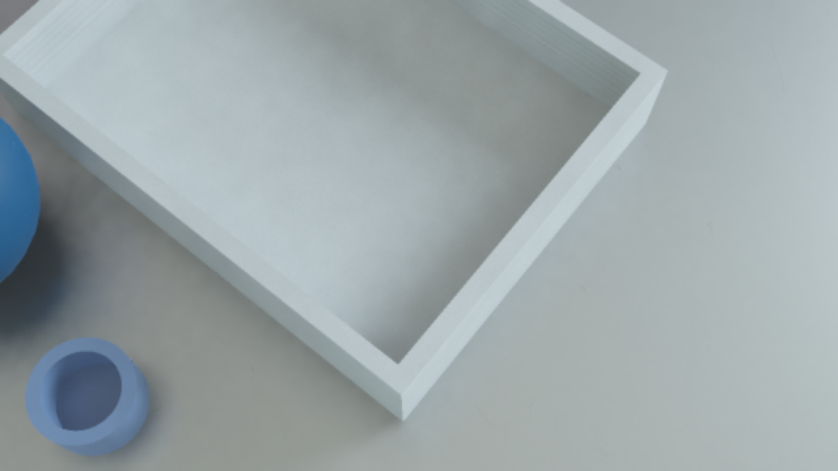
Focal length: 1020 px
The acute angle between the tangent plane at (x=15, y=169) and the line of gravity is 16 degrees.
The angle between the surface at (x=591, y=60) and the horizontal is 90 degrees.
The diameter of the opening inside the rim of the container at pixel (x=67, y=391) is 2 centimeters.
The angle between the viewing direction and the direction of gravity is 23 degrees.
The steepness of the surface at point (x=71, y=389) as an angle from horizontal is 1 degree.
